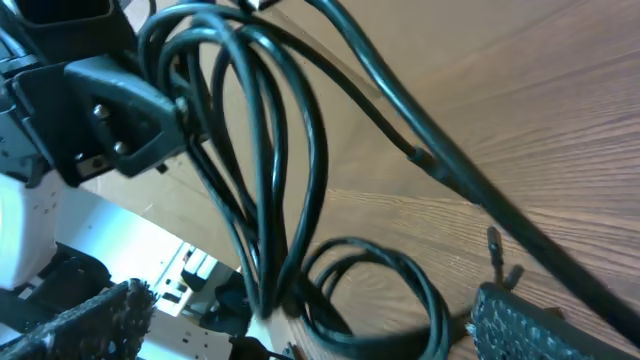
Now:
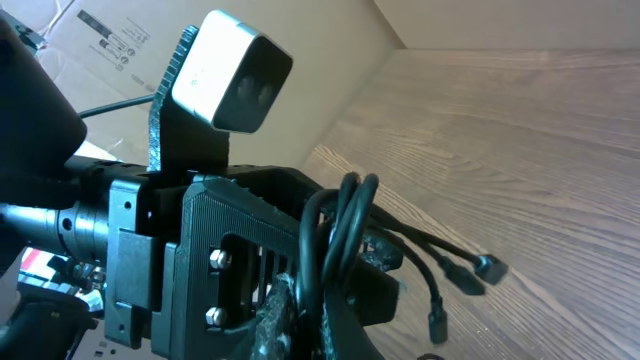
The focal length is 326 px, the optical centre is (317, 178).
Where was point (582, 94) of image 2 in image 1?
[503, 65]
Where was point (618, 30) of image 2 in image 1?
[511, 15]
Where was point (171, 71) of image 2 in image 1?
moved
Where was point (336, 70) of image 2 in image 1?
[328, 125]
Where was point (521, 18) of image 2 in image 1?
[447, 33]
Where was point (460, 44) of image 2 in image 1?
[418, 74]
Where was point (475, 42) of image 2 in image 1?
[427, 68]
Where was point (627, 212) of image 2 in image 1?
[545, 122]
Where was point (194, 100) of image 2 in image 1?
out of view
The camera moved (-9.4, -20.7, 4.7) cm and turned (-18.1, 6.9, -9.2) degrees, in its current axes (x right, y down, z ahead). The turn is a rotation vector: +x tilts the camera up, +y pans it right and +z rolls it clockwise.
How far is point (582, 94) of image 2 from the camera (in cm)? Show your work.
Match in image 1: (503, 65)
Lens distortion: small
With the camera's turn undone = (503, 65) rotated by (18.1, -6.9, 9.2) degrees = (504, -22)
Shift in y = -22 - 94 = -116 px
Pixels from centre = -22 - 178 = -200 px
Depth = (focal length * move down - pixels from centre * move ahead) / shift = (326 * (-20.7) - (-200) * 4.7) / (-116) = (-6748.2 - (-940)) / (-116) = -5808.2 / (-116) = 50.1 cm
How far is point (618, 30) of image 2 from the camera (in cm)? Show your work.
Match in image 1: (511, 15)
Lens distortion: small
With the camera's turn undone = (511, 15) rotated by (18.1, -6.9, 9.2) degrees = (532, -83)
Shift in y = -83 - 30 = -113 px
Pixels from centre = -83 - 178 = -261 px
Depth = (focal length * move down - pixels from centre * move ahead) / shift = (326 * (-20.7) - (-261) * 4.7) / (-113) = (-6748.2 - (-1226.7)) / (-113) = -5521.5 / (-113) = 48.9 cm
